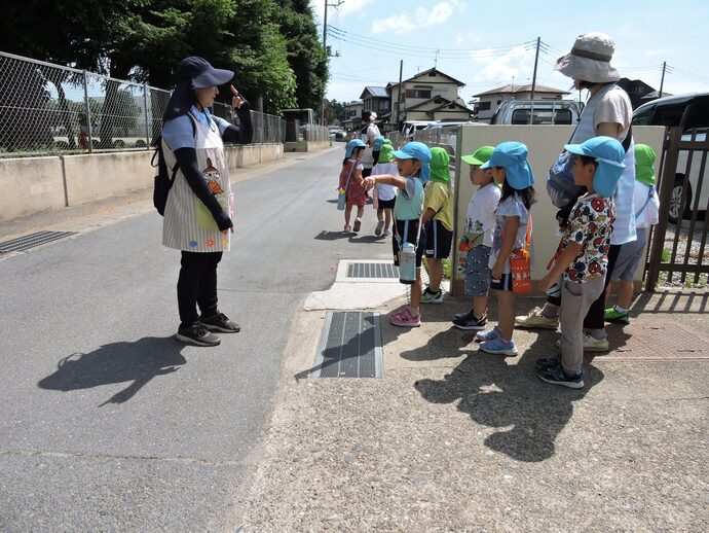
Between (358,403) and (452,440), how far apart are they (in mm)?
625

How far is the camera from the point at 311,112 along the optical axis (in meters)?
38.8

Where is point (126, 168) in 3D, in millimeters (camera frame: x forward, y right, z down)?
(11391, -4921, -2122)

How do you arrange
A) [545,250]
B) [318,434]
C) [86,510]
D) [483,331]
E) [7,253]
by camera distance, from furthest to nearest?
1. [7,253]
2. [545,250]
3. [483,331]
4. [318,434]
5. [86,510]

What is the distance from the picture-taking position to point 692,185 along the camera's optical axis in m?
8.88

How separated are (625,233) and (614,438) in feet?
4.82

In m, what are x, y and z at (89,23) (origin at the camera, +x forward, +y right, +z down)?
(12.98, -6.52, -5.99)

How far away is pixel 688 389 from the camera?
131 inches

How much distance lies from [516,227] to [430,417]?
1357 mm

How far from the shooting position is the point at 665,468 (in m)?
2.55

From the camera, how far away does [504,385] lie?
11.0 ft

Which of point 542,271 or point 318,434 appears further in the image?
point 542,271

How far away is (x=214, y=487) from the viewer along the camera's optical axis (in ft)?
7.82

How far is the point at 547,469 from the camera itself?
2531 millimetres

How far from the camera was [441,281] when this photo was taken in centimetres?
530

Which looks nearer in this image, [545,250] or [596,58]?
[596,58]

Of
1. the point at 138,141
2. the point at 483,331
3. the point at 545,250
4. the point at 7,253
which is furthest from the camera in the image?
the point at 138,141

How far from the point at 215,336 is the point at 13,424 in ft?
4.66

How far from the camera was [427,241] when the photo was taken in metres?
4.59

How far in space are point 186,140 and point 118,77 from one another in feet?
51.4

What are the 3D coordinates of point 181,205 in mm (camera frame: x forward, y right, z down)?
(3670, -1206, -426)

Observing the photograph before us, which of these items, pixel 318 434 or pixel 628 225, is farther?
pixel 628 225

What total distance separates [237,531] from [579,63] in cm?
337
